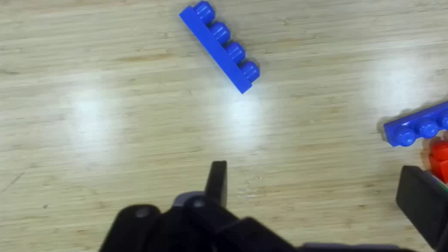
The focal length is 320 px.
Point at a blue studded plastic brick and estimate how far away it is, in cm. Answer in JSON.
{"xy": [212, 33], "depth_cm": 40.4}
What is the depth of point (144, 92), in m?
0.452
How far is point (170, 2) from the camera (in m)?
0.415
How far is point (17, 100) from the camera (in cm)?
45.1
